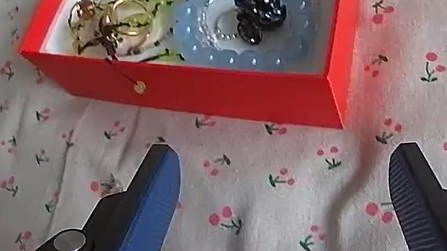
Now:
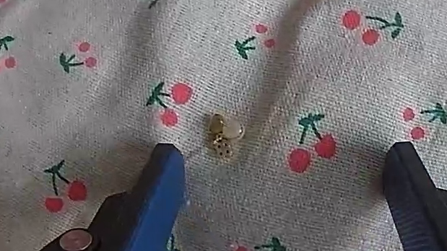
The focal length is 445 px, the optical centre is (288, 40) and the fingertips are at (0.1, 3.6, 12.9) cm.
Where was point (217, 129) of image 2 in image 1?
out of view
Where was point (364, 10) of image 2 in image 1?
[379, 200]
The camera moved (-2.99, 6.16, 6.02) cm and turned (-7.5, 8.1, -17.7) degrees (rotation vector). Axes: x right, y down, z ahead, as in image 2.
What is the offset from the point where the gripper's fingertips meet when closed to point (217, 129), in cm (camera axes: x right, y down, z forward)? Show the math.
Match in image 1: out of view, so can't triangulate
Depth ≈ 12.2 cm
Right of the camera = (x − centre x) × depth ÷ focal length = (217 − 288) × 12.2 ÷ 445 = -1.9 cm
Down from the camera = (y − centre y) × depth ÷ focal length = (129 − 40) × 12.2 ÷ 445 = 2.4 cm
Offset = (right, down, depth) − fingertips = (-1.9, 2.4, 12.2) − (0.1, 3.6, 12.9) = (-2.0, -1.2, -0.7) cm
Between the fingers? maybe
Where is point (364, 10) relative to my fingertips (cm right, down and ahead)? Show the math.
Match in image 1: (379, 200)
Lens distortion: too large to triangulate
Depth ≈ 13.8 cm
Right of the camera = (x − centre x) × depth ÷ focal length = (364 − 288) × 13.8 ÷ 445 = 2.4 cm
Down from the camera = (y − centre y) × depth ÷ focal length = (10 − 40) × 13.8 ÷ 445 = -0.9 cm
Offset = (right, down, depth) − fingertips = (2.4, -0.9, 13.8) − (0.1, 3.6, 12.9) = (2.3, -4.5, 0.9) cm
Between the fingers? no
